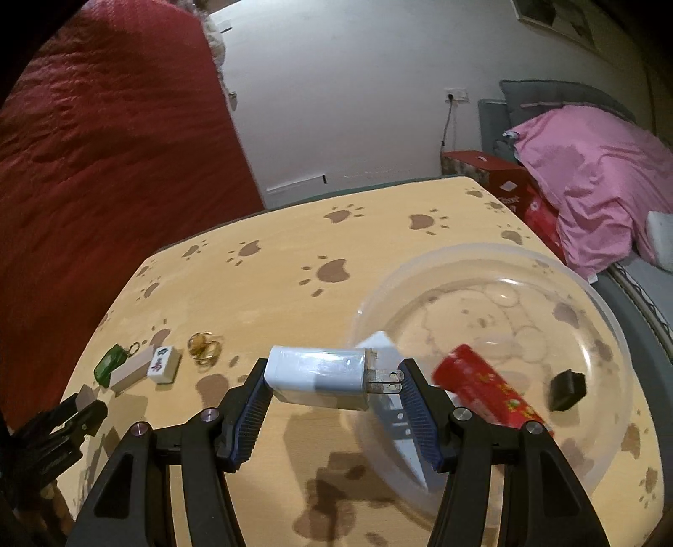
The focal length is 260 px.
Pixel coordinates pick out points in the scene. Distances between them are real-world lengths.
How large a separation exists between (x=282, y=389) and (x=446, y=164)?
1608 millimetres

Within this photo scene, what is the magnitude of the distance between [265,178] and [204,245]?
1313 millimetres

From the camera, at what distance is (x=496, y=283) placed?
22.0 centimetres

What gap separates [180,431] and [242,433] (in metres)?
0.022

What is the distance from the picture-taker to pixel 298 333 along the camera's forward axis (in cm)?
23.6

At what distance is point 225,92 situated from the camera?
3.709 feet

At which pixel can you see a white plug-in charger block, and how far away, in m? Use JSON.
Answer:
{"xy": [320, 377], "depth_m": 0.100}

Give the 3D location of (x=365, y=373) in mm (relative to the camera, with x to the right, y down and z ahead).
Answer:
(11, 30, 99)

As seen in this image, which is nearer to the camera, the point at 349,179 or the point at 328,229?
the point at 328,229

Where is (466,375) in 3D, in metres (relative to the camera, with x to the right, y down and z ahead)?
(0.077, 0.047, 0.137)

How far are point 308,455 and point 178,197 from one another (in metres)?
0.926

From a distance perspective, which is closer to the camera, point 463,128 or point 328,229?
point 328,229

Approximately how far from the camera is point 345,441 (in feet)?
0.508

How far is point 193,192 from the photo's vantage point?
83.8cm

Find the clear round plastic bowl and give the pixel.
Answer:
[496, 295]

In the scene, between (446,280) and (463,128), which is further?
(463,128)

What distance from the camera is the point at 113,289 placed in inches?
17.31

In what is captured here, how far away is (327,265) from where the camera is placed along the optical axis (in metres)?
0.302

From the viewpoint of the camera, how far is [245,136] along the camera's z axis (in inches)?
52.92
